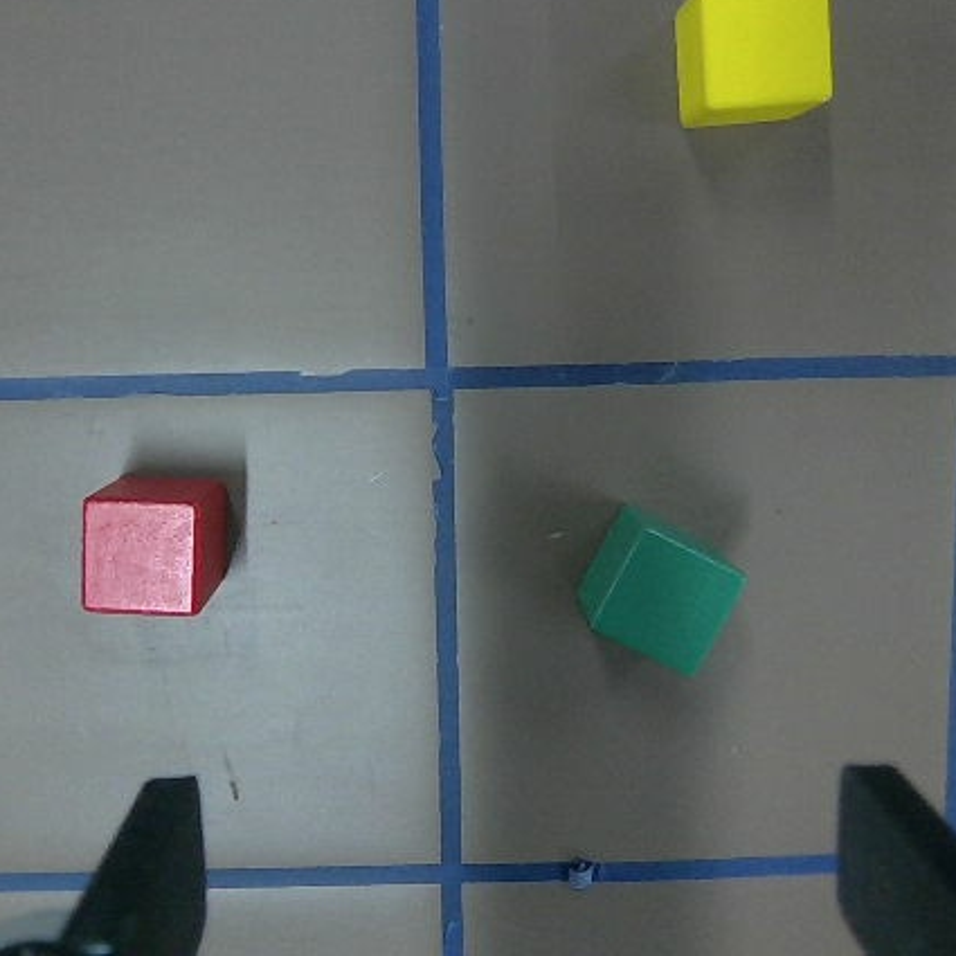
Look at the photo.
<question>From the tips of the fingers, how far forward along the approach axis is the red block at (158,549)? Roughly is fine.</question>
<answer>11 inches</answer>
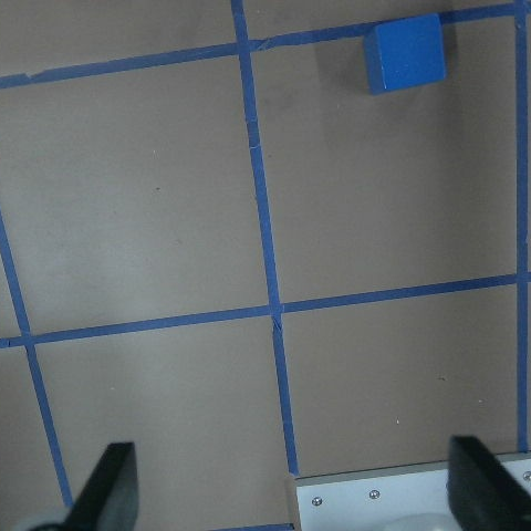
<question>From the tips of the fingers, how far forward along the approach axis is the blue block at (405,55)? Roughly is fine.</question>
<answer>10 inches</answer>
